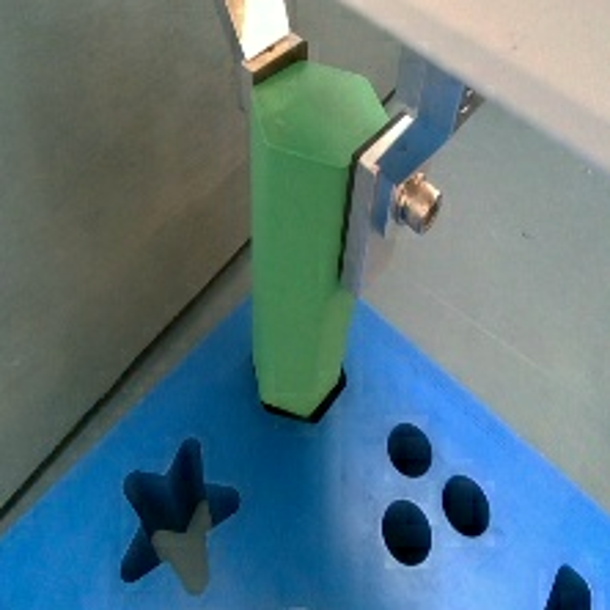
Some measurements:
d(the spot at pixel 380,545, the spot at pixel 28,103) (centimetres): 24
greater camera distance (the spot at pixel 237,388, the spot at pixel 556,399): spot at pixel 556,399
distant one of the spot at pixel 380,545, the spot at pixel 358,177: spot at pixel 380,545
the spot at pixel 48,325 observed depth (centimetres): 22
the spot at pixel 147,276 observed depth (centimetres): 26
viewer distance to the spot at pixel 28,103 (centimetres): 22
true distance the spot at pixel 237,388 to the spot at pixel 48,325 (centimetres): 11
